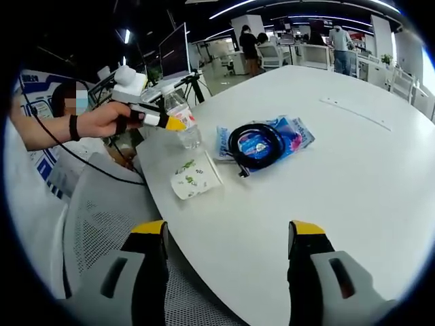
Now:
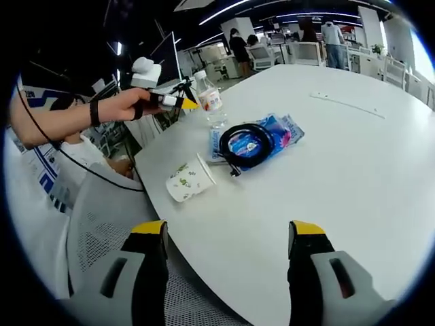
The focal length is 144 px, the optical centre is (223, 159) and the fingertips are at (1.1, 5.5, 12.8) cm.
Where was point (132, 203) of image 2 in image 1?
[132, 195]
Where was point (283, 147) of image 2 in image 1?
[293, 151]
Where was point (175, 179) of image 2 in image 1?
[181, 176]
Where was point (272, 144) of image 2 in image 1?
[283, 147]
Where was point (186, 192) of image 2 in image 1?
[191, 190]
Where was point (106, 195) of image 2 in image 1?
[105, 187]
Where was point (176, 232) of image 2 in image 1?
[177, 229]
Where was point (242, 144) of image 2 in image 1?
[251, 144]
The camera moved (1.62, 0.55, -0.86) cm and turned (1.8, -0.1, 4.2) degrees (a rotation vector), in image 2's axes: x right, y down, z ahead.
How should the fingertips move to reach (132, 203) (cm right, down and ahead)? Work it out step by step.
Same point in image 1: (132, 195)
Lens distortion: too large to triangulate
Depth by eye ≈ 27.1 cm
Right of the camera ≈ -20.8 cm
Down from the camera ≈ 10.2 cm
Offset = (right, down, depth) - fingertips = (-20.8, 10.2, 27.1) - (1.1, 5.5, 12.8) = (-21.9, 4.7, 14.3) cm
Would closing now pinch that exact spot? no
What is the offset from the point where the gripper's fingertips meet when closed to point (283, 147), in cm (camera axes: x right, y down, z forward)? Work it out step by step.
Same point in image 1: (293, 151)
Lens distortion: too large to triangulate
Depth by eye ≈ 26.5 cm
Right of the camera ≈ 11.9 cm
Down from the camera ≈ -2.2 cm
Offset = (right, down, depth) - fingertips = (11.9, -2.2, 26.5) - (1.1, 5.5, 12.8) = (10.8, -7.7, 13.7) cm
Would closing now pinch that exact spot? no
